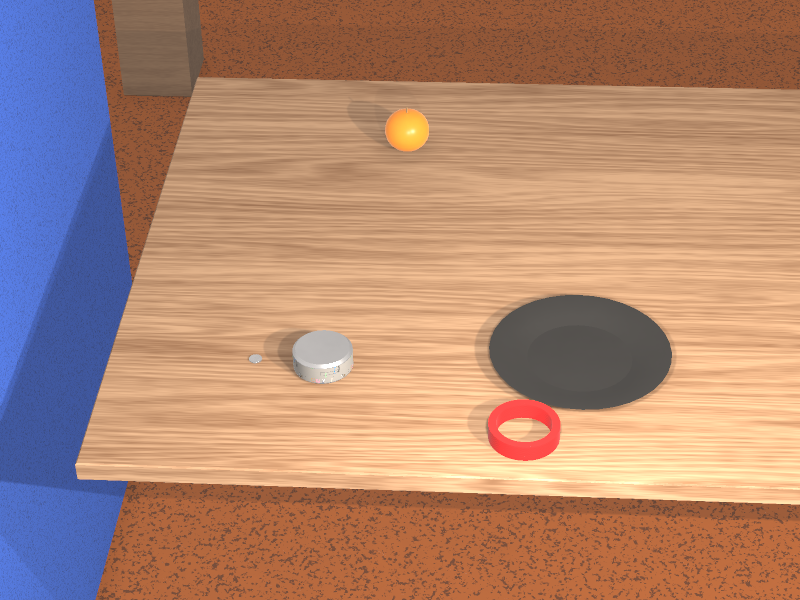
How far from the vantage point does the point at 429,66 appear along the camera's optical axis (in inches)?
185.65

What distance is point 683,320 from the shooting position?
2516mm

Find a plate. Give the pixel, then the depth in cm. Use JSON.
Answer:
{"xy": [580, 352], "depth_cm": 245.4}

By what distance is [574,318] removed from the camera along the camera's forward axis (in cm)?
251.1

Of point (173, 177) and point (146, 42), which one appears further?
point (146, 42)

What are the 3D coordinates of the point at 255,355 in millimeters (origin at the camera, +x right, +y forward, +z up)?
(-207, 2462, -79)

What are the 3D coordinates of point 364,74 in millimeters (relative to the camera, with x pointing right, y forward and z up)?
(-97, 4686, 613)

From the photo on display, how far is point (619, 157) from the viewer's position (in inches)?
112.84

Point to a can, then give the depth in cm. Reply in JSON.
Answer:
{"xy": [322, 356], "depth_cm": 240.6}

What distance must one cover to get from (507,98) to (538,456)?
3.052ft

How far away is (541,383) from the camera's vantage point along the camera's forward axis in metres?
2.397

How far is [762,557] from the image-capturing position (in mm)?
3232

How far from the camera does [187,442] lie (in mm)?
2320

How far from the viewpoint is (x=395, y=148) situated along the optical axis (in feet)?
9.509

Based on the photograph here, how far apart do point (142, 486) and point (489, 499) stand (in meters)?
0.686

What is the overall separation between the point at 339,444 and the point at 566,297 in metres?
0.441

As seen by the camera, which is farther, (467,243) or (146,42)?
(146,42)

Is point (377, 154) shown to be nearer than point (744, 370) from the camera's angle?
No

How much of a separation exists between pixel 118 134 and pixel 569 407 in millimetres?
2397
